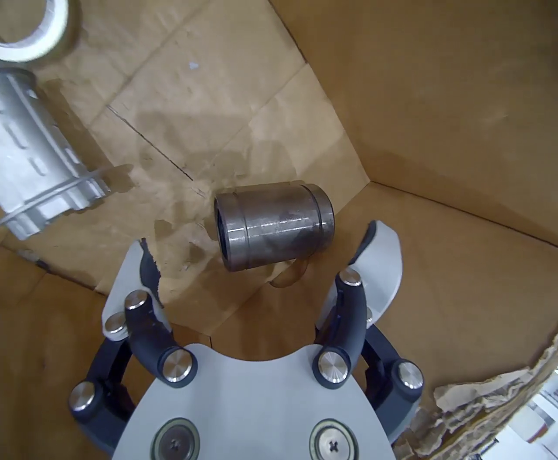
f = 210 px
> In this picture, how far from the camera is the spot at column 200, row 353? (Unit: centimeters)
6.3 centimeters
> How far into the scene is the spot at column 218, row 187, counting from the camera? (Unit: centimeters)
14.9 centimeters
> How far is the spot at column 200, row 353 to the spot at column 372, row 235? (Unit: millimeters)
82 millimeters
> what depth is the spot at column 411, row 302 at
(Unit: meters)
0.116 meters
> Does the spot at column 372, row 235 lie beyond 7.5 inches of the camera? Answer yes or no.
no
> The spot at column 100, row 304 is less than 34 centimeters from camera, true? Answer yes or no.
yes
